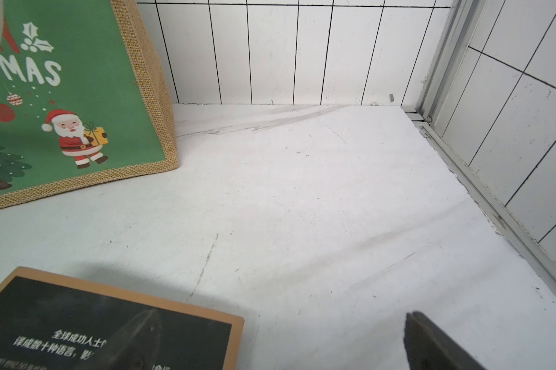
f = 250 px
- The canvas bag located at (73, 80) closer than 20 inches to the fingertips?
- yep
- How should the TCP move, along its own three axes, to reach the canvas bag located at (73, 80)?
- 7.4 inches to the left, 2.5 inches up, 7.0 inches forward
